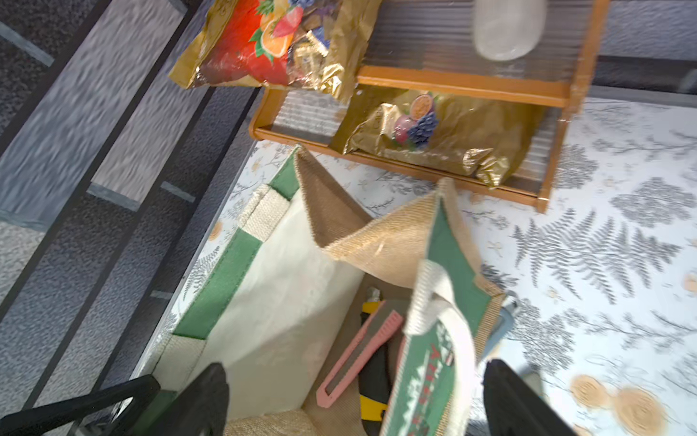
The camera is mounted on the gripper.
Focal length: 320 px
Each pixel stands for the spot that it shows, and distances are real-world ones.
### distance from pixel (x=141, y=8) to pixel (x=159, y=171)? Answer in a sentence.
Taking depth into account, pixel (x=141, y=8) and pixel (x=159, y=171) are 22.7 cm apart.

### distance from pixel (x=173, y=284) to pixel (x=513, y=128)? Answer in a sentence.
Taking depth into account, pixel (x=173, y=284) and pixel (x=513, y=128) are 62.5 cm apart.

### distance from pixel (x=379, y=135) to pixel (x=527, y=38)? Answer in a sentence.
Taking depth into account, pixel (x=379, y=135) and pixel (x=527, y=38) are 21.6 cm apart.

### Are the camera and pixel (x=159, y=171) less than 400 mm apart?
No

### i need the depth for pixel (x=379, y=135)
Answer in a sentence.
In this image, the depth of pixel (x=379, y=135) is roughly 46.3 cm.

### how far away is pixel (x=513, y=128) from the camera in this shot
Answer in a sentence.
Pixel (x=513, y=128) is at a depth of 38.2 cm.

